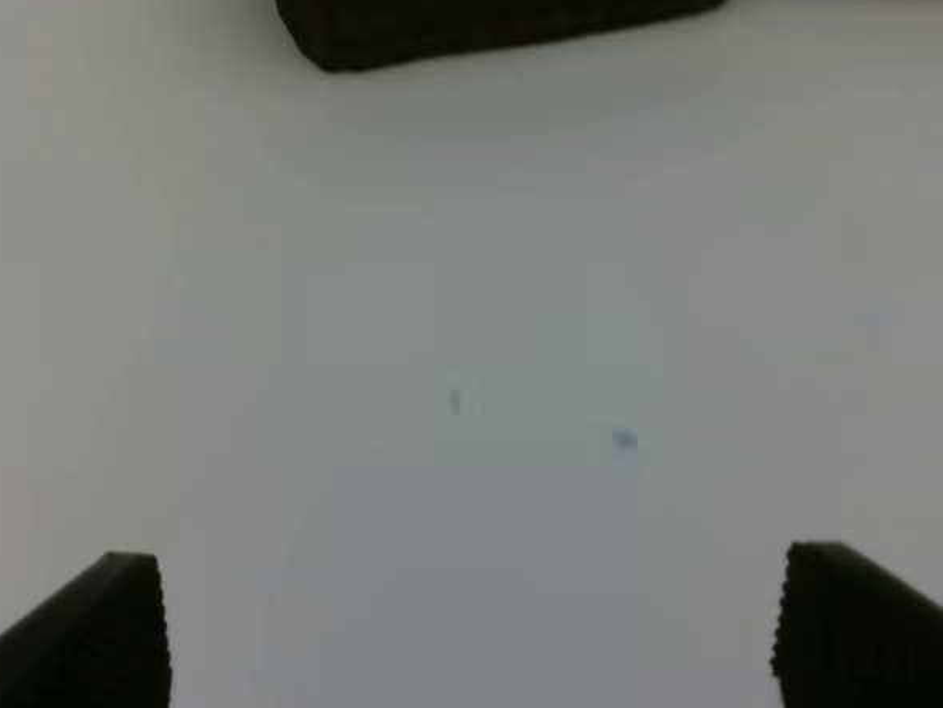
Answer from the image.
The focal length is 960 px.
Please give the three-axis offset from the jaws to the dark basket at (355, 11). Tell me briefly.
The fingertips need to go 4.2 cm left, 4.2 cm up and 37.8 cm forward.

